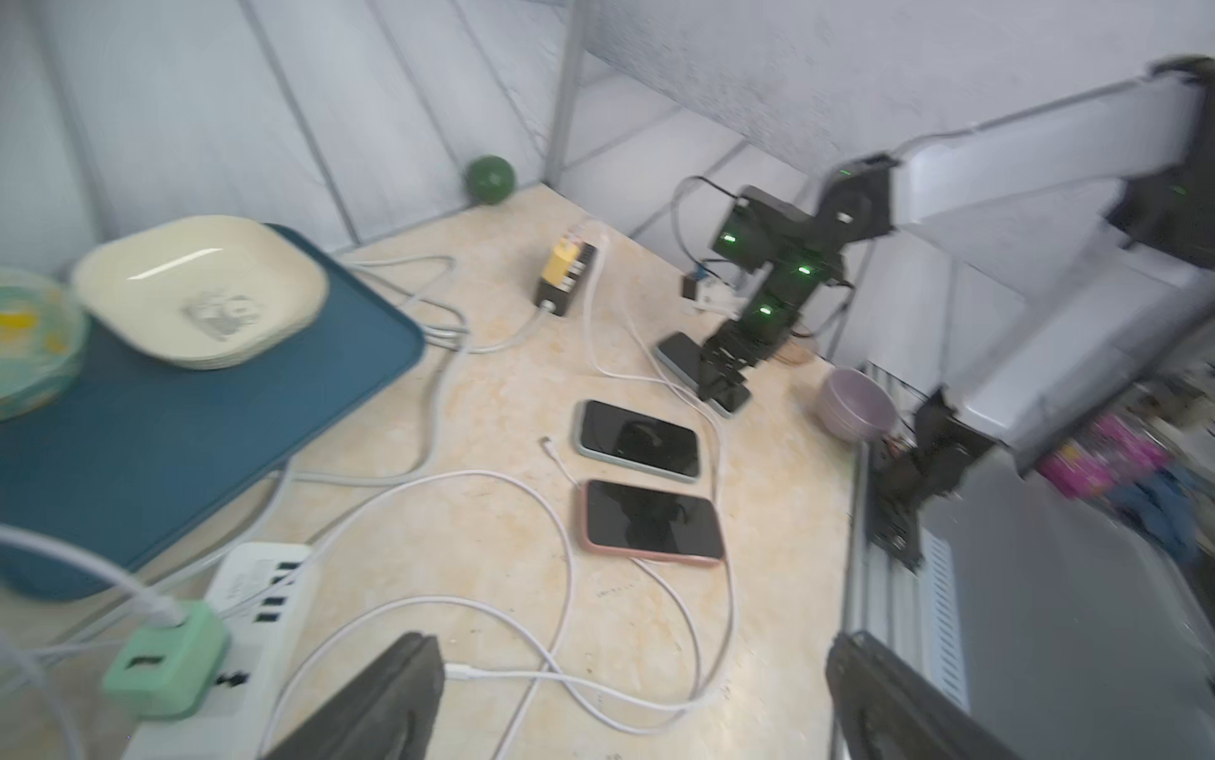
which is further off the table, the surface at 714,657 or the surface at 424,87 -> surface at 424,87
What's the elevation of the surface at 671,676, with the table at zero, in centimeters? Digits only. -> 0.0
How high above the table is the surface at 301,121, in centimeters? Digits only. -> 12.2
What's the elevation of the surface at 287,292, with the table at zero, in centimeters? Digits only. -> 4.5
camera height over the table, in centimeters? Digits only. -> 35.6
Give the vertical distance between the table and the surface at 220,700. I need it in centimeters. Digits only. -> 3.1
